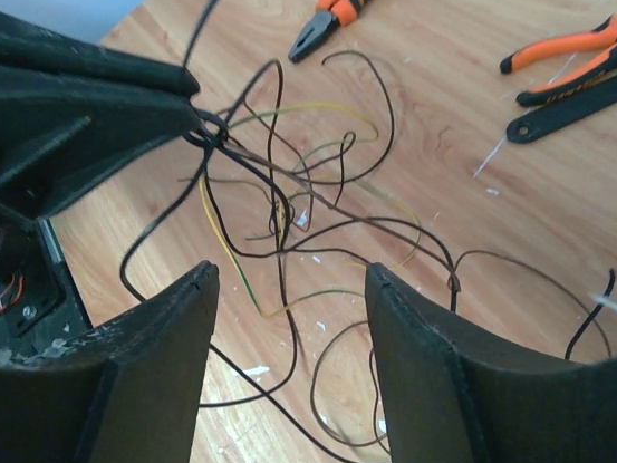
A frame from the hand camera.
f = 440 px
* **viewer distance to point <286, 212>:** 39 cm
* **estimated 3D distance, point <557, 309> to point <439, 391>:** 27 cm
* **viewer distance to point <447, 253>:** 34 cm
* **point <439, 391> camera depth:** 7 cm
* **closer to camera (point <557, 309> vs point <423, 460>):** Point <423, 460>
